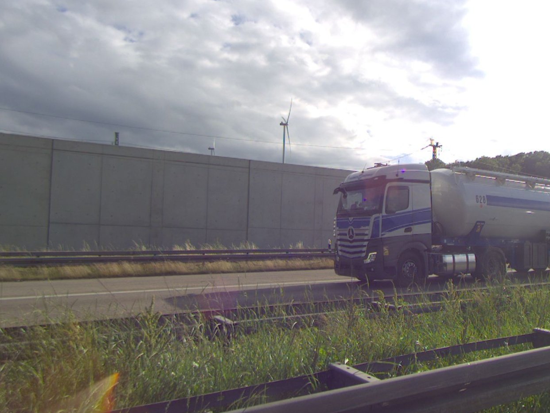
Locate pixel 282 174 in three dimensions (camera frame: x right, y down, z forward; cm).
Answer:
(50, -188, 2730)

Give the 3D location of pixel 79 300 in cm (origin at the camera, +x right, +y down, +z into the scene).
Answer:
(-416, 194, 981)

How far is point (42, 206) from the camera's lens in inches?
864

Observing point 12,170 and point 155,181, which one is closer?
point 12,170

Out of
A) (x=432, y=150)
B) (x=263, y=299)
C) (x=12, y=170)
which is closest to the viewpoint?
(x=263, y=299)

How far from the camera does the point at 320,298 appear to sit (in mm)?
10002

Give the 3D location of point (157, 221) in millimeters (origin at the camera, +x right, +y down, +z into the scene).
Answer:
(-6190, 799, 24087)

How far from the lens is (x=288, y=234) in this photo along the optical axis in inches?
1076

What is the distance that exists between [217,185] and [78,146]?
7155mm

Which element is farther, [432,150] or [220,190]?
[432,150]

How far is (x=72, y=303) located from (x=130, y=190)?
1466 centimetres

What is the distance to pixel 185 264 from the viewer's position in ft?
59.8

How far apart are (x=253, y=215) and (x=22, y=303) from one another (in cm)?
1744

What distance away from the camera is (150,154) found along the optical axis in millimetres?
24065

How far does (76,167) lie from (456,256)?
18194mm

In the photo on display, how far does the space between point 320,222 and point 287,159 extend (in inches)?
176

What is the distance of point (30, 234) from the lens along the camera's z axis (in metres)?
21.7

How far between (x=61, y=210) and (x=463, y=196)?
18398 mm

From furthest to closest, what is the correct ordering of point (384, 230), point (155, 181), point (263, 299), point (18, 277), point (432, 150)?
point (432, 150), point (155, 181), point (18, 277), point (384, 230), point (263, 299)

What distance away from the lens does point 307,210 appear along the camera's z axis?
91.9 ft

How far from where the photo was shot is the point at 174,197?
24.4 m

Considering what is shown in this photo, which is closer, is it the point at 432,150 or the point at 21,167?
the point at 21,167

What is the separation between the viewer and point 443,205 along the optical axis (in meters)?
13.6
